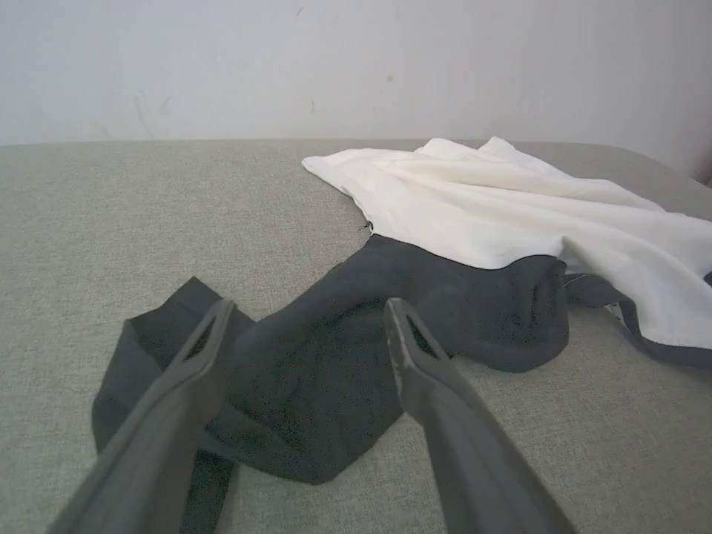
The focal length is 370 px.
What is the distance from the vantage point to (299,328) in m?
0.19

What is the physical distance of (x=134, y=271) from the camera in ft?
0.75

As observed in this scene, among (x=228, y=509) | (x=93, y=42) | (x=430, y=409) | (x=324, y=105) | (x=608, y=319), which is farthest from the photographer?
(x=324, y=105)

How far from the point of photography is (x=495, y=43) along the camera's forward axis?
1.981 feet

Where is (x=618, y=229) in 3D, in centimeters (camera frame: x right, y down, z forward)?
(19.4, -2.8, 28.3)

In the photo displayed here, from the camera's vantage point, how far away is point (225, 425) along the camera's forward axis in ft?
0.51

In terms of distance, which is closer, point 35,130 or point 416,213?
point 416,213

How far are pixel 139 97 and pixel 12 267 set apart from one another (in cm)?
39.0

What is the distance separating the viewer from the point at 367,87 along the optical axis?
0.59 meters

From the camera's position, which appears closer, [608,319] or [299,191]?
[608,319]

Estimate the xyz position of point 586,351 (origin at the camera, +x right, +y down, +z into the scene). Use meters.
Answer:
(0.147, 0.054, 0.246)

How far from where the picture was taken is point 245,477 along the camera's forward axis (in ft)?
0.54

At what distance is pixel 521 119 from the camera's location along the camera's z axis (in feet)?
2.35

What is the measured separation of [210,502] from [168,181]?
0.27 meters

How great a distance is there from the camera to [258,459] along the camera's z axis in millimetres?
157

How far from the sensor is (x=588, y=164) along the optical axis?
484mm

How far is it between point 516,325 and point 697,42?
88.4cm

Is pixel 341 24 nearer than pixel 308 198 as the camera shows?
No

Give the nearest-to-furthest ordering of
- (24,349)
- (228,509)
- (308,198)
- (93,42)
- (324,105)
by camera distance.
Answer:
1. (228,509)
2. (24,349)
3. (308,198)
4. (93,42)
5. (324,105)

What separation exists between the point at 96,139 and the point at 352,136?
41.2 cm

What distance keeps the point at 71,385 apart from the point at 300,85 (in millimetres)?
521

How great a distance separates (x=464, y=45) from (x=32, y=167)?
0.62 m

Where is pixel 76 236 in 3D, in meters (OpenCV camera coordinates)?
(-0.204, -0.022, 0.247)
